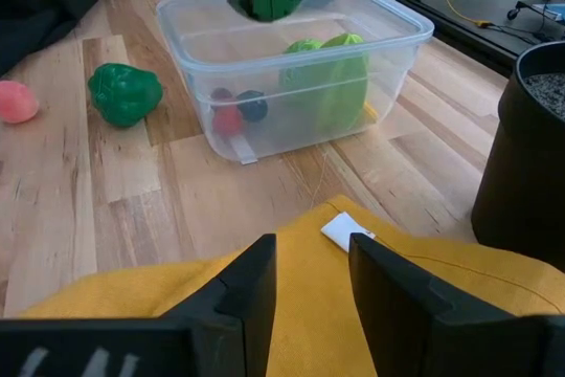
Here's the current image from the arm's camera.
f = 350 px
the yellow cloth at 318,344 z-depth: 0.161 m
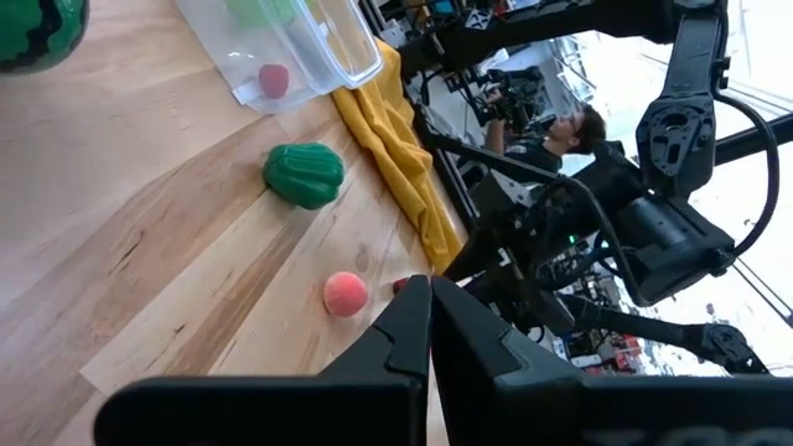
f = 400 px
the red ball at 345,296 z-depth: 0.301 m
